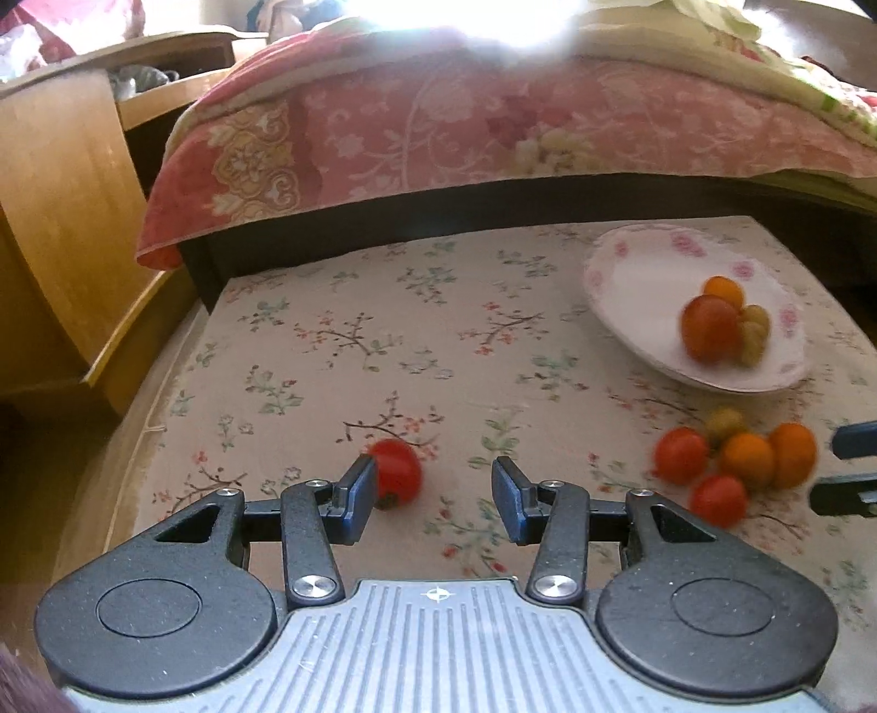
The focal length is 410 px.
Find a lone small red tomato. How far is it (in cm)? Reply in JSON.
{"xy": [396, 473], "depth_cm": 17.7}
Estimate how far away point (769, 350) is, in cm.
21.5
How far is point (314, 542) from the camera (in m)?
0.08
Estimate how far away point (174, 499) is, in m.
0.19
